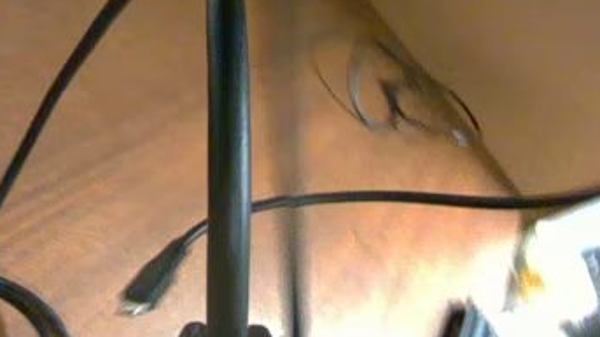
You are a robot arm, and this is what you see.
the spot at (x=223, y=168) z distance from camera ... 0.079 m.
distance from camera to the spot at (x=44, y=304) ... 0.325 m.
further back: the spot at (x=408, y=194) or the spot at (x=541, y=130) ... The spot at (x=541, y=130).
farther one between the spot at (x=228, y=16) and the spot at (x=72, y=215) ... The spot at (x=72, y=215).
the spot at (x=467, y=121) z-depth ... 0.920 m.
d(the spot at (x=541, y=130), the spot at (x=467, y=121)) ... 0.105 m.
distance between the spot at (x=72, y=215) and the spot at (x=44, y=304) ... 0.066 m.
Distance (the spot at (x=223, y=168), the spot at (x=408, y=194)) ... 0.628 m.
